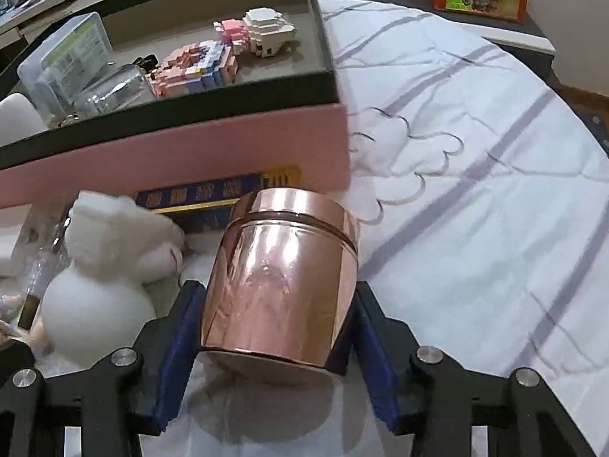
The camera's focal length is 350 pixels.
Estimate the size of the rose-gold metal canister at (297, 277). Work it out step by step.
Real span ≈ 4.1 cm
Edge pixels: (215, 262), (355, 289)
Apparent span = √((355 - 215)² + (289 - 262)²) = 143 px
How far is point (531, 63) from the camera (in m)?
0.770
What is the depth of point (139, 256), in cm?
11.8
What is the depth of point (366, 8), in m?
0.269
